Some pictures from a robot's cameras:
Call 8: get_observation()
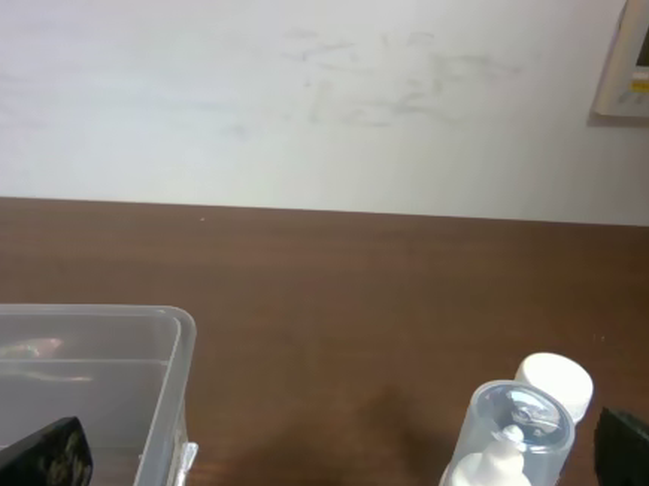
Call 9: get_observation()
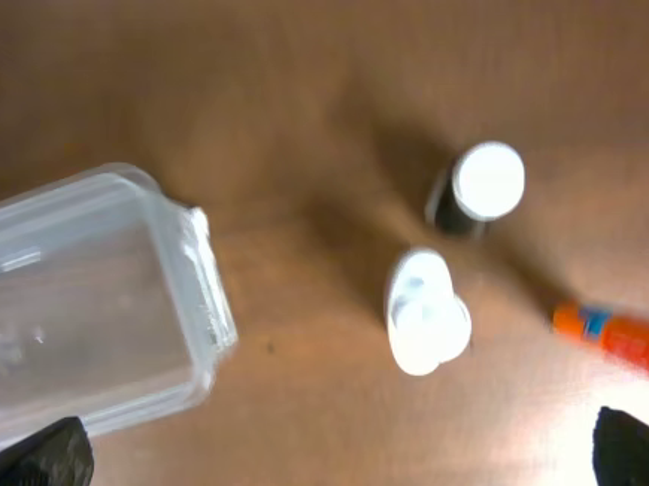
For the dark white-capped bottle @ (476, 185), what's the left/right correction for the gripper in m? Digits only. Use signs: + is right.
+0.070
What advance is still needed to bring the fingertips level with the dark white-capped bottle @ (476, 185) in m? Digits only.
0.148
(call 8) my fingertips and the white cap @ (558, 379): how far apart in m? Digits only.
0.149
